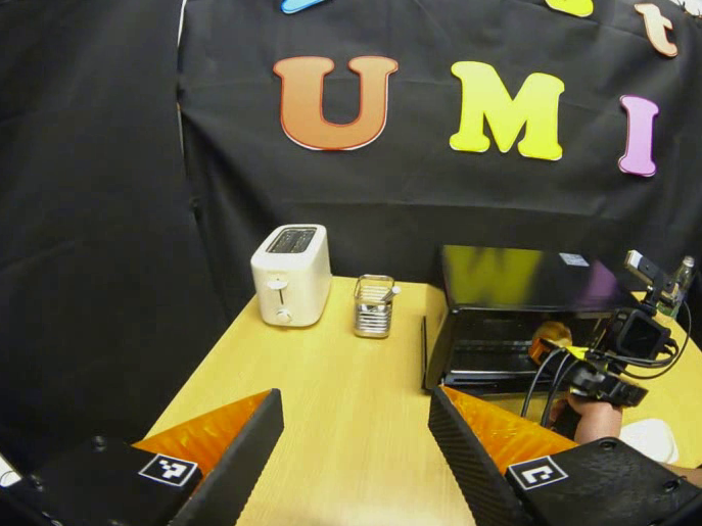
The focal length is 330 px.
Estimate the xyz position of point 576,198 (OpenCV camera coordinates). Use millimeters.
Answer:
(634, -205, 745)

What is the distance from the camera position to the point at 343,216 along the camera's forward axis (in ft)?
2.84

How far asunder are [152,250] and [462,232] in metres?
0.81

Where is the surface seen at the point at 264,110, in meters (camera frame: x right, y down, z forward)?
(-0.230, -0.444, 0.740)

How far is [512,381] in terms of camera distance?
17.19 inches

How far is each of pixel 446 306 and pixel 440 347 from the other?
2.73 inches

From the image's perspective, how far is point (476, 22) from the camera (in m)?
0.61

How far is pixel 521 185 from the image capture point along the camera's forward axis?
2.522 feet

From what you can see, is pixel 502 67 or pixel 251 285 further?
pixel 251 285

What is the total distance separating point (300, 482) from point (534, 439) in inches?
14.46

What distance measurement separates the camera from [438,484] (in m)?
0.31

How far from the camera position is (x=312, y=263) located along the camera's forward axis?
61.0 centimetres

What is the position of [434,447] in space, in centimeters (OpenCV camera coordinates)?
(11.1, 29.0, 37.2)

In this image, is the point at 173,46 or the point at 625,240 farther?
the point at 625,240

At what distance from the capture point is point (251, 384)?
1.612ft

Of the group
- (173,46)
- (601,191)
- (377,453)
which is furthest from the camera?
(601,191)

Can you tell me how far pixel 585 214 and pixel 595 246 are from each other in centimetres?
12.0

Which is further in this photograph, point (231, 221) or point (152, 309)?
point (231, 221)

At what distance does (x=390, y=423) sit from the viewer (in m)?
0.42

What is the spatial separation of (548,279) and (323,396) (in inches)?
16.20

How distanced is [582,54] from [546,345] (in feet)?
3.04

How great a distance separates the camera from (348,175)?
822 mm

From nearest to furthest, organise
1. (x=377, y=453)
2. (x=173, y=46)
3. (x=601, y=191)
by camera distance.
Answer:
(x=377, y=453) → (x=173, y=46) → (x=601, y=191)
